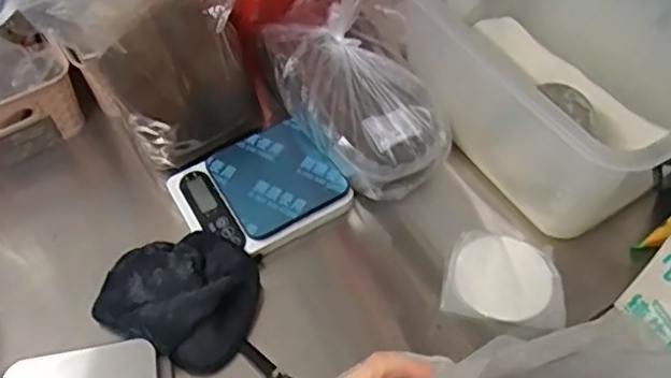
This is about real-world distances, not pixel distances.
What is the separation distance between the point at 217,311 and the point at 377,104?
279mm

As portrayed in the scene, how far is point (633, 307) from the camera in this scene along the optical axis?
2.056 feet

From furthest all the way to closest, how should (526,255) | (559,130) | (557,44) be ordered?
1. (557,44)
2. (526,255)
3. (559,130)

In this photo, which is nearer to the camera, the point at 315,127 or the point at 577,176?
the point at 577,176

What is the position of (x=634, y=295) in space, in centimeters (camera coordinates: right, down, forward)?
(29.1, 10.4, 62.6)

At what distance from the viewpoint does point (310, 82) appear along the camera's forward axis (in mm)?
698

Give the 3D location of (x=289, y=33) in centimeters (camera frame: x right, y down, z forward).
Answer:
(-5.2, -17.6, 72.8)

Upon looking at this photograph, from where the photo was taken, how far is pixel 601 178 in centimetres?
58.7

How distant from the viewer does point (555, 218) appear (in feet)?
2.22

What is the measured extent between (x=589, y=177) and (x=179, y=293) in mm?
397

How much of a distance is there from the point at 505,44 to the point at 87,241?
22.34 inches

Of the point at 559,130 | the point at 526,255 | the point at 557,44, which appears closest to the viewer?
the point at 559,130

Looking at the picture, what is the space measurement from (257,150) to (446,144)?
0.21 m

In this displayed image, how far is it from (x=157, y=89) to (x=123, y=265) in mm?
186

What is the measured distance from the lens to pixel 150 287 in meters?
0.62

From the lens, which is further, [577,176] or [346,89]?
[346,89]

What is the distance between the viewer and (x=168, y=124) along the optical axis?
70.6 centimetres

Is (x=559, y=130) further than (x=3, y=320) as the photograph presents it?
No

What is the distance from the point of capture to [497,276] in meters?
0.68

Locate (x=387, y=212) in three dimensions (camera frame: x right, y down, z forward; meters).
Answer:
(0.061, 0.027, 0.749)

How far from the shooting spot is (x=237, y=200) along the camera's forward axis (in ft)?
2.29

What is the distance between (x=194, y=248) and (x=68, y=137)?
241 millimetres

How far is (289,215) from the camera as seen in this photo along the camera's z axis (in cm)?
69.1
